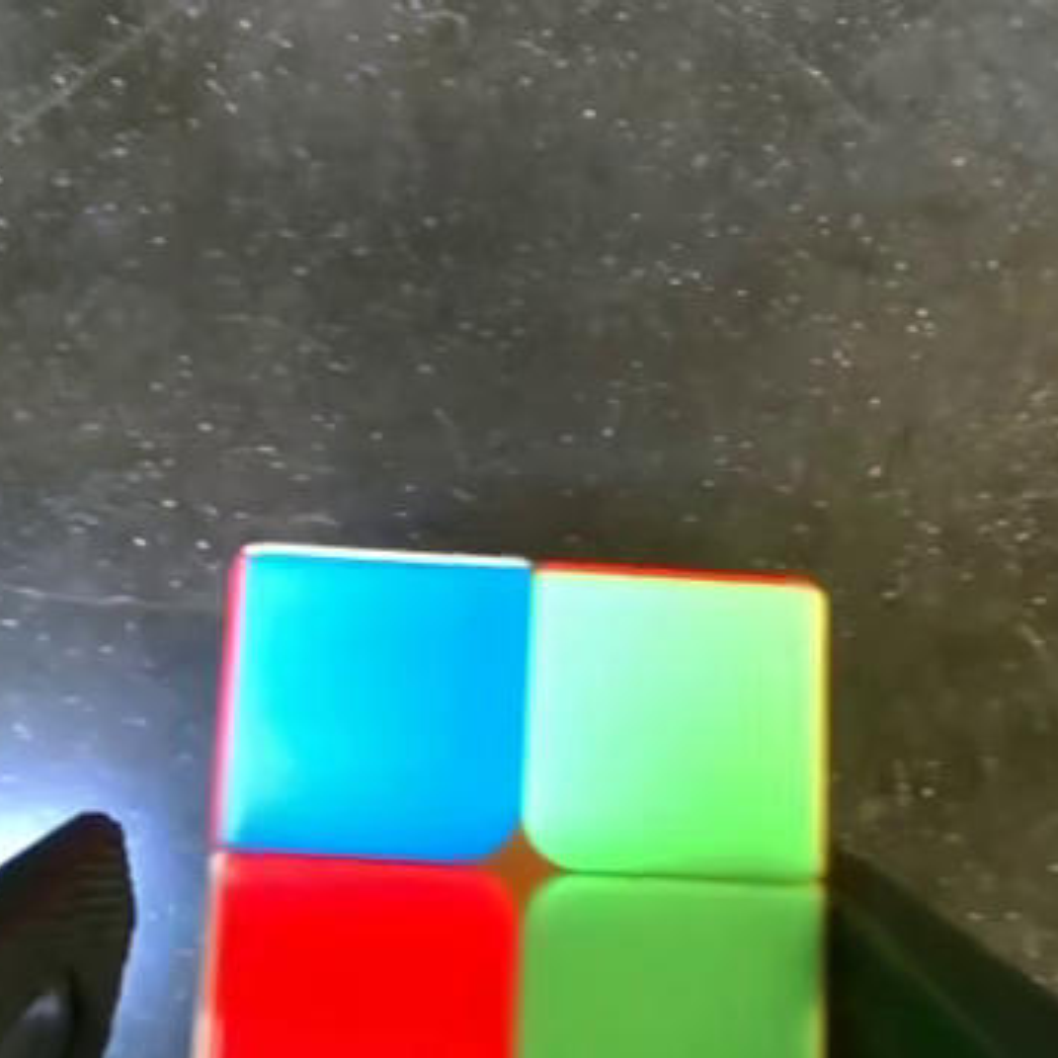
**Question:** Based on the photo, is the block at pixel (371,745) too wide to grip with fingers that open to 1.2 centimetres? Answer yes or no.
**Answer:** yes

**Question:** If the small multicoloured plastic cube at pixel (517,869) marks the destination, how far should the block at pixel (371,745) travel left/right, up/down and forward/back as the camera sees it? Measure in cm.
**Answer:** right by 1.1 centimetres, down by 0.9 centimetres and back by 0.1 centimetres

